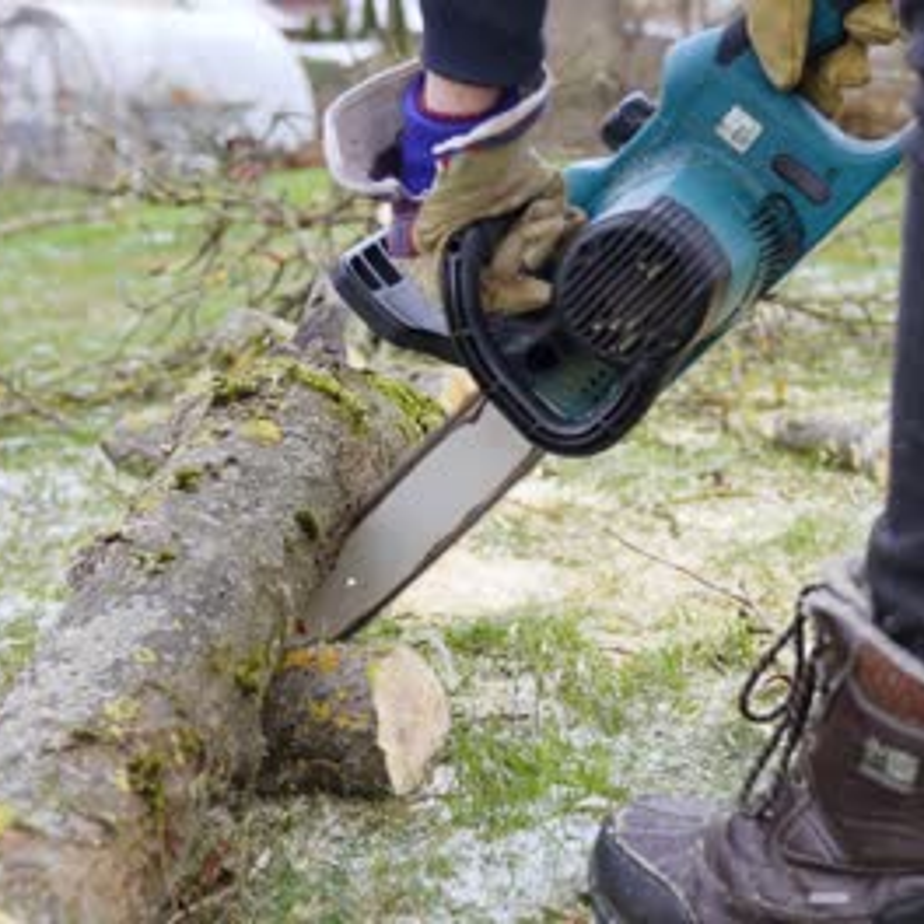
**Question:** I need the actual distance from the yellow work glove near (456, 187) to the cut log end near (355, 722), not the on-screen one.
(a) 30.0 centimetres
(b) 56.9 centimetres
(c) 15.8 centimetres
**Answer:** b

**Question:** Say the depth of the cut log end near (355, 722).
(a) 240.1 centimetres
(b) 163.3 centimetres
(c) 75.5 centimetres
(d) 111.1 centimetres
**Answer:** a

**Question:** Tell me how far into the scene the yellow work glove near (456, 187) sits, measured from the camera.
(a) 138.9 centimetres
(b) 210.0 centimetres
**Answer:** b

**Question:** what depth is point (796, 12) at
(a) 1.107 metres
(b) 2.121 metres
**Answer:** b

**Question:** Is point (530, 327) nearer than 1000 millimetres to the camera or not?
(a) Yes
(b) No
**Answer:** b

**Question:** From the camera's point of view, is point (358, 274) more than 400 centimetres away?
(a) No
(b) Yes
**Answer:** a

